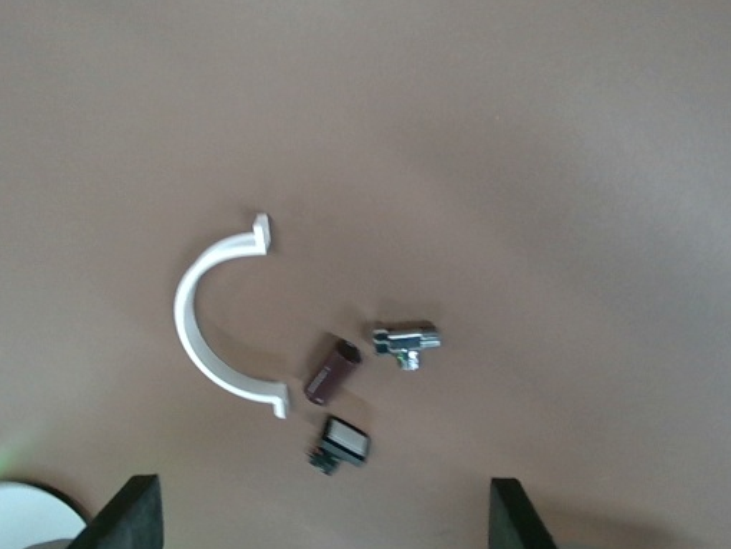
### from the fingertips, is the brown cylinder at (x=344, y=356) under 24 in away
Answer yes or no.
Yes.

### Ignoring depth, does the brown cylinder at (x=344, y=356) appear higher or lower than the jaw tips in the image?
Higher.

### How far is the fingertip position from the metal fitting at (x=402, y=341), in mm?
339 mm.

